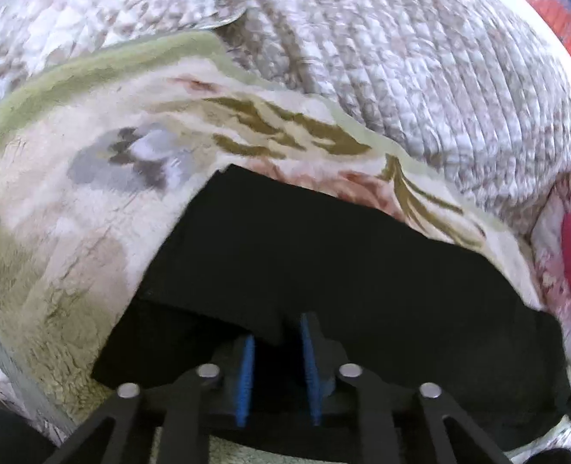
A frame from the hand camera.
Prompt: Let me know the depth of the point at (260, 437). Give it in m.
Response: The camera is 0.090 meters from the point at (260, 437).

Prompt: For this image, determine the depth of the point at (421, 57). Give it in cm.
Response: 35.9 centimeters from the camera.

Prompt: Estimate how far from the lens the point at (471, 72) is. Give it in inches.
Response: 13.4 inches from the camera.

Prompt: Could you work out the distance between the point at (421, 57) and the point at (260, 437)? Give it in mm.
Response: That's roughly 557 millimeters.

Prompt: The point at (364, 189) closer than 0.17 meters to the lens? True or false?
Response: False.

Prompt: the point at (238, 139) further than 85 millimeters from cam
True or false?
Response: True.

